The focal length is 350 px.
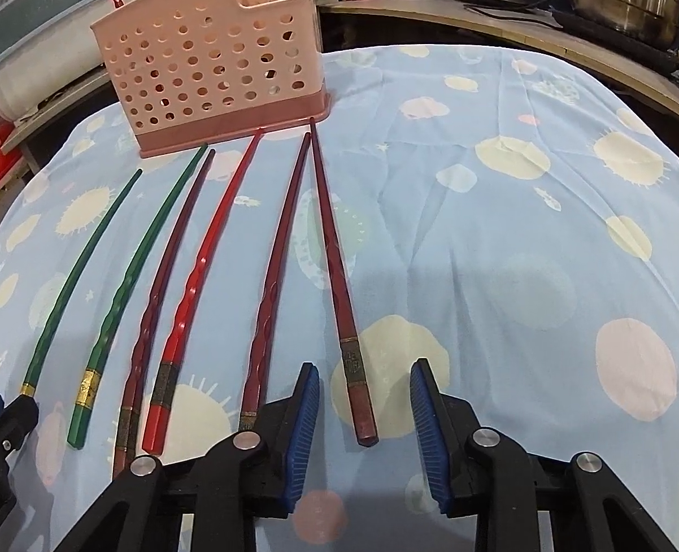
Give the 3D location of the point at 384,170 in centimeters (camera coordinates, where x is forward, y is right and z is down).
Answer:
(20.6, 2.7, -6.4)

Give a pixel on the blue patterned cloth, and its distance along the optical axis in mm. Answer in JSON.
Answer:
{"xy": [503, 259], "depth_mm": 151}

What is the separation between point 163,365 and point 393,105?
254mm

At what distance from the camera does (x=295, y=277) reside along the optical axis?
162 millimetres

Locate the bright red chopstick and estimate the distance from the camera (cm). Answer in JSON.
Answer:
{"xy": [203, 263], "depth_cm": 17.3}

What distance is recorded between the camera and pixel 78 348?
0.501ft

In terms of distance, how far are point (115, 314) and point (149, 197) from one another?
109 mm

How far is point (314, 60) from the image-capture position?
234 mm

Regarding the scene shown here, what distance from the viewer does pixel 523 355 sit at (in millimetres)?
120

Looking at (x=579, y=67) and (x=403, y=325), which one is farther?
(x=579, y=67)

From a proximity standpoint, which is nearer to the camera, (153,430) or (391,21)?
(153,430)

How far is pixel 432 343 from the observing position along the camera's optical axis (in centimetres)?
13.1

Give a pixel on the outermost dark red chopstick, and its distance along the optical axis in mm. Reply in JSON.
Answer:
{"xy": [336, 270], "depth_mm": 160}

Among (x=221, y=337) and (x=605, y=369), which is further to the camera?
(x=221, y=337)

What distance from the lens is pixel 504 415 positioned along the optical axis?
0.107 metres

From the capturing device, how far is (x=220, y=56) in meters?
0.218

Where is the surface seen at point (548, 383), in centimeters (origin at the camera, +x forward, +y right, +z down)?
(11.1, 7.9, 4.0)

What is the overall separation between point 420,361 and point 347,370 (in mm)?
29

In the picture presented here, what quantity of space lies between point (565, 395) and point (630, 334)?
48mm

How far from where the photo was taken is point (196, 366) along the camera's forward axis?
0.453 ft
